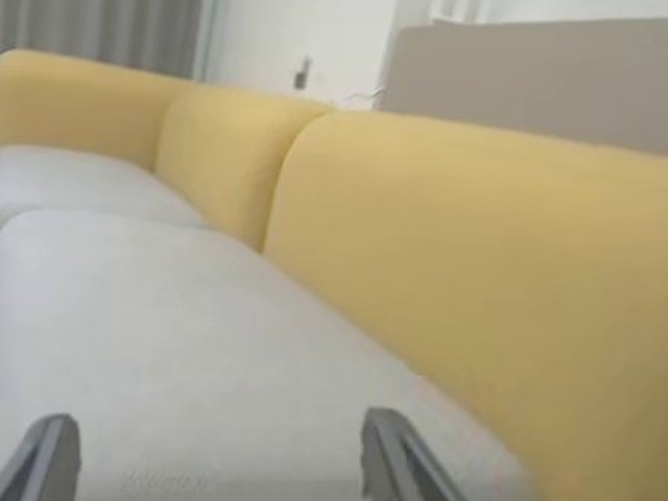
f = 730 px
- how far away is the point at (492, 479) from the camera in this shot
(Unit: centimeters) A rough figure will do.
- It's 77 cm away.
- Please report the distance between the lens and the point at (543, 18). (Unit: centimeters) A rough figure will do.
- About 194 cm.
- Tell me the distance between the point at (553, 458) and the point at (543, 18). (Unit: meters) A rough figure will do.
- The distance is about 1.35 m.
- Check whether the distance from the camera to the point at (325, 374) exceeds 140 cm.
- No.
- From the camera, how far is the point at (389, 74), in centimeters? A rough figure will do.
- I'd say 204 cm.
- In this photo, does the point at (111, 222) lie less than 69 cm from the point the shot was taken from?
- No.
